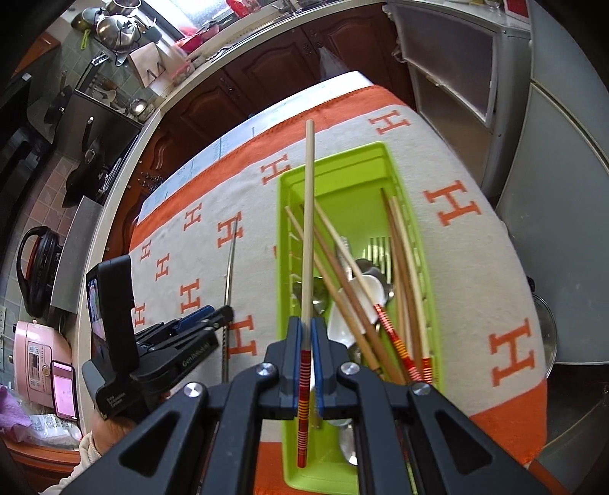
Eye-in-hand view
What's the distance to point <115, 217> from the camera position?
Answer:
About 52.4 cm.
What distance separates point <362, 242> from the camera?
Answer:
About 21.7 cm.
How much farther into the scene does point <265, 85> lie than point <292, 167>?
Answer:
About 47.8 cm.
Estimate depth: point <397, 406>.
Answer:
About 6.3 cm.
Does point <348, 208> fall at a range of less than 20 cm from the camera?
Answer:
No.
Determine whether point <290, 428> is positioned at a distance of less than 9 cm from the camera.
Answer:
No.
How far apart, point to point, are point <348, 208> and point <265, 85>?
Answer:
About 91.6 cm.
